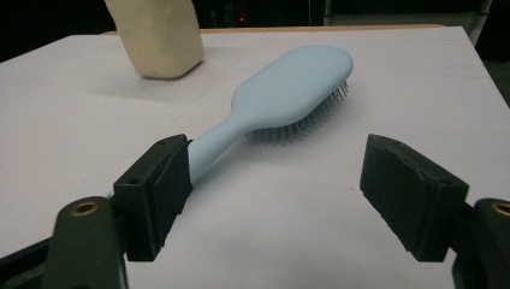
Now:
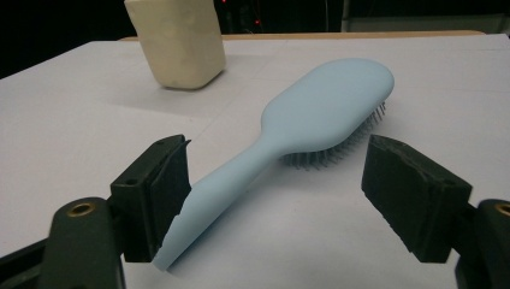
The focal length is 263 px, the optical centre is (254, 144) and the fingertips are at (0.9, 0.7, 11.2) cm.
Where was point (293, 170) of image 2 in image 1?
[262, 146]
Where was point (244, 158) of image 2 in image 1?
[213, 133]
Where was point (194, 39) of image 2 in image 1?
[171, 29]
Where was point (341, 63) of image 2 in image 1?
[306, 48]
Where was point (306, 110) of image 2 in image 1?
[271, 90]
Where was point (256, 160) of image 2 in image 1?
[224, 135]
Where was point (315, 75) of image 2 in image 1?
[282, 60]
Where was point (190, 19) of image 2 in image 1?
[167, 10]
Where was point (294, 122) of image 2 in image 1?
[259, 100]
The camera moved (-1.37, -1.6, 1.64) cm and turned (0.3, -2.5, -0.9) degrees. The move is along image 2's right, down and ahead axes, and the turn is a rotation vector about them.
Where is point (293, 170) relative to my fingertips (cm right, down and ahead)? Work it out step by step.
Same point in image 1: (262, 146)
Lens distortion: small
Corrected for the turn = (262, 146) rotated by (-0.3, 2.5, 0.9) degrees = (273, 148)
Disparity in y = 148 - 170 = -22 px
Pixels from centre = 148 - 144 = 4 px
Depth = (focal length * move down - pixels from centre * move ahead) / disparity = (263 * (-1.6) - 4 * 1.64) / (-22) = (-420.8 - 6.56) / (-22) = -427.36 / (-22) = 19.4 cm
Right of the camera = (x - centre x) * depth / focal length = (293 - 254) * 19.4 / 263 = 2.9 cm
Down from the camera = (y - centre y) * depth / focal length = (170 - 144) * 19.4 / 263 = 1.9 cm
From the fingertips = (right, down, depth) - fingertips = (2.9, 1.9, 19.4) - (0.9, 0.7, 11.2) = (2.0, 1.2, 8.2) cm
Between the fingers? no
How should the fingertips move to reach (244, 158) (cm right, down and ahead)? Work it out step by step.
Same point in image 1: (213, 133)
Lens distortion: small
Corrected for the turn = (213, 133) rotated by (-0.3, 2.5, 0.9) degrees = (225, 134)
Disparity in y = 134 - 158 = -24 px
Pixels from centre = 134 - 144 = -10 px
Depth = (focal length * move down - pixels from centre * move ahead) / disparity = (263 * (-1.6) - (-10) * 1.64) / (-24) = (-420.8 - (-16.4)) / (-24) = -404.4 / (-24) = 16.8 cm
Right of the camera = (x - centre x) * depth / focal length = (244 - 254) * 16.8 / 263 = -0.6 cm
Down from the camera = (y - centre y) * depth / focal length = (158 - 144) * 16.8 / 263 = 0.9 cm
From the fingertips = (right, down, depth) - fingertips = (-0.6, 0.9, 16.8) - (0.9, 0.7, 11.2) = (-1.5, 0.2, 5.6) cm
Between the fingers? no
